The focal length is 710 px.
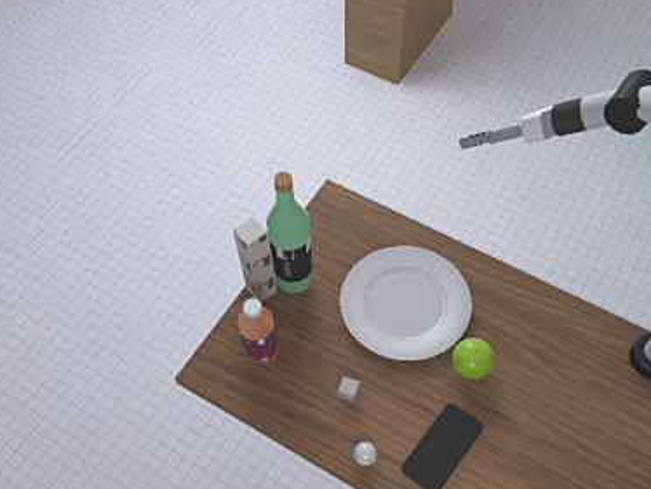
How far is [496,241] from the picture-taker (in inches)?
99.93

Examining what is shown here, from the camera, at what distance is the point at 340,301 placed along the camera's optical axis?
1350 mm

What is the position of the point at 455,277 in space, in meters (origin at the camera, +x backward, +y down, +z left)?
(-1.377, 0.065, -0.254)

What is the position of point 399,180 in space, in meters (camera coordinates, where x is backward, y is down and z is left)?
(-2.701, -0.240, -0.280)

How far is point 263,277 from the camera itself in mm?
1313

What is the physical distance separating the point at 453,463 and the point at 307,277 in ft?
1.443

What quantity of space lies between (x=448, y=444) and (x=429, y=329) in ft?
0.744

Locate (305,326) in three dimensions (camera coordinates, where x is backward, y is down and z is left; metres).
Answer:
(-1.339, 0.157, 0.038)

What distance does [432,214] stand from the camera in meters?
2.608

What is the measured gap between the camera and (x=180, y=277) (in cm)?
247.9

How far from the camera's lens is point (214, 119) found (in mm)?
2892

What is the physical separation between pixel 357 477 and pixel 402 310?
336 mm

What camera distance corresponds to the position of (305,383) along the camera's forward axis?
1.273m

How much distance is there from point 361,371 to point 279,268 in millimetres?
244

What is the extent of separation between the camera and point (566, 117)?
106.8cm

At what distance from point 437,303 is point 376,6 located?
169.5 centimetres

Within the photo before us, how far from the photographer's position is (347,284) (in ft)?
4.502
